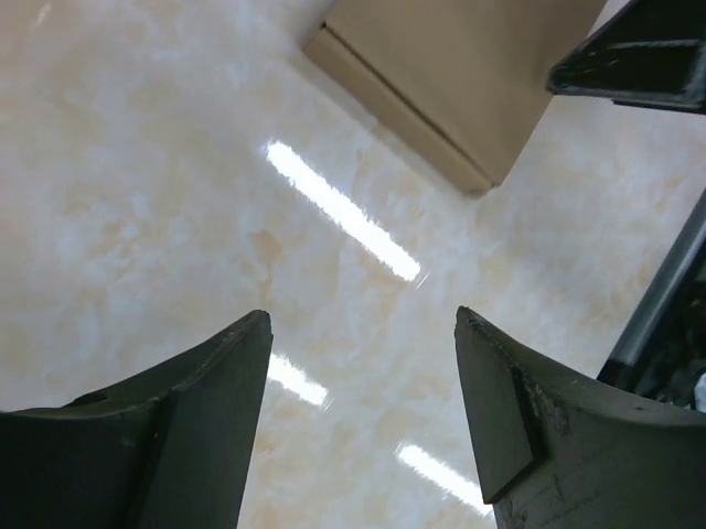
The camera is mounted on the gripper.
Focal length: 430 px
1. depth of pixel [209, 375]
Tell me briefly.
Measured from the camera, pixel [209, 375] is 9.2 centimeters away.
2. depth of pixel [590, 290]
Tell me briefly.
Measured from the camera, pixel [590, 290] is 34.0 centimeters away.
3. depth of pixel [650, 295]
Tell me briefly.
Measured from the camera, pixel [650, 295] is 36.7 centimeters away.
4. depth of pixel [329, 373]
Tell me briefly.
Measured from the camera, pixel [329, 373] is 25.9 centimeters away.
5. depth of pixel [52, 148]
Tell me briefly.
Measured from the camera, pixel [52, 148] is 19.7 centimeters away.
6. depth of pixel [169, 487]
Tell me briefly.
Measured from the camera, pixel [169, 487] is 7.4 centimeters away.
